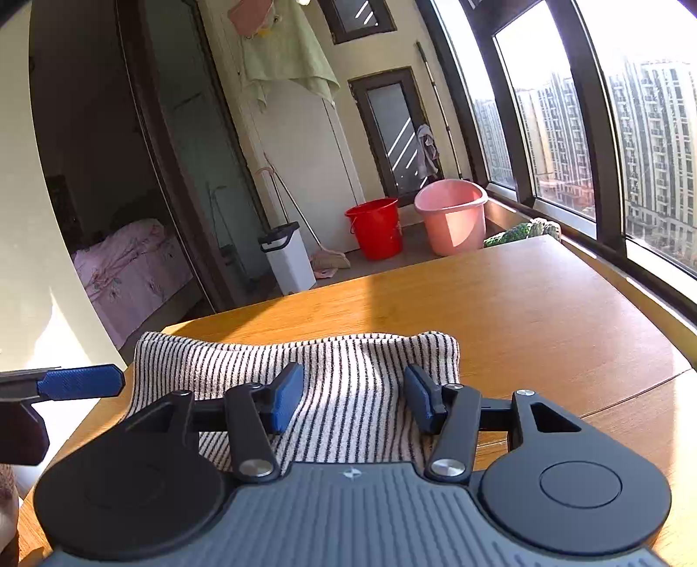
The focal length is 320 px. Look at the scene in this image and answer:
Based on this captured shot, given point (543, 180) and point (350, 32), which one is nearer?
point (543, 180)

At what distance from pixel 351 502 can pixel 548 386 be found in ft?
0.56

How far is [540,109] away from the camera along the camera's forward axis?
103.2 centimetres

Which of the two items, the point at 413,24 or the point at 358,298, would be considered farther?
the point at 413,24

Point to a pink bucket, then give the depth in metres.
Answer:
[453, 216], 1.585 metres

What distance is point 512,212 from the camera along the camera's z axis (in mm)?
1490

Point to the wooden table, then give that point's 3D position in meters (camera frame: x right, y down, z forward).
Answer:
[523, 305], at (0.144, 0.009, 0.248)

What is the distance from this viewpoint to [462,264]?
0.35 meters

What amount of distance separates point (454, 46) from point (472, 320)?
221.2cm

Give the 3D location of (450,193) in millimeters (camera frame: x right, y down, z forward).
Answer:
(598, -633, 1880)

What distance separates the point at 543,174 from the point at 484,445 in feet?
4.97

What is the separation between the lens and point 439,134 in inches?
76.91

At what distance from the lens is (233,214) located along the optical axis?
2.01 meters

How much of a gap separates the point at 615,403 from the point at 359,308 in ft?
0.84

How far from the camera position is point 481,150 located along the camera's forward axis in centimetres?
190.2

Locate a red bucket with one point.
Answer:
(377, 227)

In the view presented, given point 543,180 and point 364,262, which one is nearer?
point 543,180

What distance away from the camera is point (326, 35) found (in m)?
1.71

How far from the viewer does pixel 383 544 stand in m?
0.04

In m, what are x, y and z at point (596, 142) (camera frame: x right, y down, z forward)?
(0.733, -0.462, 0.690)
